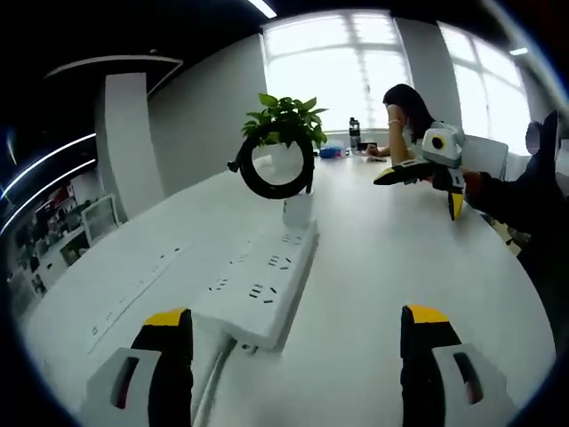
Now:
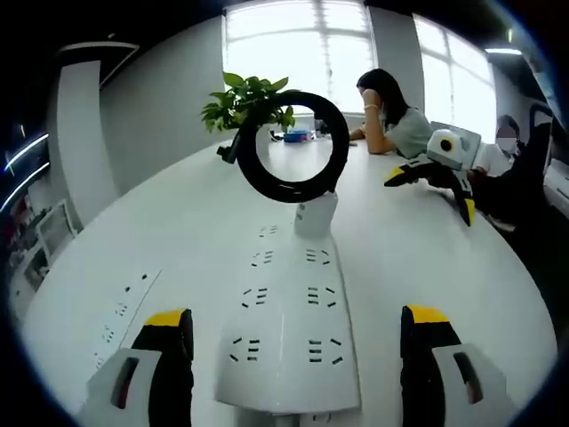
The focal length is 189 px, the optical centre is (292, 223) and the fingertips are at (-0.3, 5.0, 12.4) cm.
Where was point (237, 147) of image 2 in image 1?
[240, 159]
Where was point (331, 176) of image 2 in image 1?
[305, 179]
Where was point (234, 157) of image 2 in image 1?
[237, 166]
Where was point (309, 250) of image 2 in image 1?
[286, 234]
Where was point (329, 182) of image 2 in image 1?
[304, 184]
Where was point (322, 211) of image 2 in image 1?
[302, 206]
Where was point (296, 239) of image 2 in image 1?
[282, 228]
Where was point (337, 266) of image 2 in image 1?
[310, 251]
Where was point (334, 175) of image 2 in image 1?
[309, 178]
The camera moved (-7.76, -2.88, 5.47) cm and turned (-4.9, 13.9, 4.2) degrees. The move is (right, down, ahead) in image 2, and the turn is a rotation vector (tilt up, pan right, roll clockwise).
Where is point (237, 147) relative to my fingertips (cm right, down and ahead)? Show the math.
Match in image 1: (240, 159)
Lens distortion: small
Corrected for the turn = (240, 159) rotated by (4.9, -13.9, -4.2) degrees = (177, 138)
Parallax in x = 177 − 237 = -60 px
Pixels from centre = 177 − 292 = -115 px
Depth = (focal length × move right − pixels from centre × move ahead) / parallax = (189 × (-7.76) − (-115) × 5.47) / (-60) = (-1466.64 − (-629.05)) / (-60) = -837.59 / (-60) = 14.0 cm
Right of the camera ≈ -4.4 cm
Down from the camera ≈ -6.2 cm
Offset = (right, down, depth) − fingertips = (-4.4, -6.2, 14.0) − (-0.3, 5.0, 12.4) = (-4.1, -11.2, 1.6) cm
Would the fingertips close on that exact spot? no
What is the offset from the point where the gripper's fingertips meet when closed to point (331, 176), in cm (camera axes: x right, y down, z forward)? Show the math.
Match in image 1: (305, 179)
Lens distortion: small
Corrected for the turn = (305, 179) rotated by (4.9, -13.9, -4.2) degrees = (255, 162)
Parallax in x = 255 − 331 = -76 px
Pixels from centre = 255 − 292 = -37 px
Depth = (focal length × move right − pixels from centre × move ahead) / parallax = (189 × (-7.76) − (-37) × 5.47) / (-76) = (-1466.64 − (-202.39)) / (-76) = -1264.25 / (-76) = 16.6 cm
Right of the camera ≈ 3.5 cm
Down from the camera ≈ -4.3 cm
Offset = (right, down, depth) − fingertips = (3.5, -4.3, 16.6) − (-0.3, 5.0, 12.4) = (3.8, -9.3, 4.2) cm
Would the fingertips close on that exact spot? no
